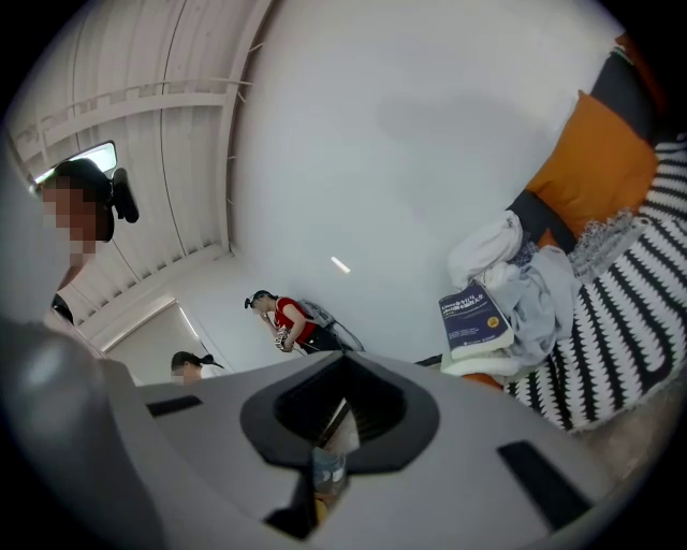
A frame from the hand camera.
Is the surface at [461, 187] nearer than 34 inches to the camera or not? -> Yes
The surface at [201, 278] — depth? No need to be exact. Don't use digits. -> Sixty-six inches
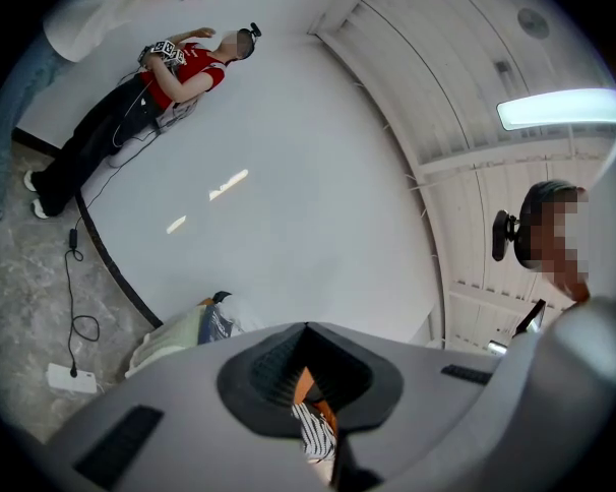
Is the surface at [269, 109] nearer than 80 inches to the camera or not? -> Yes
The surface at [279, 223] — depth? No need to be exact. Don't use digits. -> Thirty-six inches
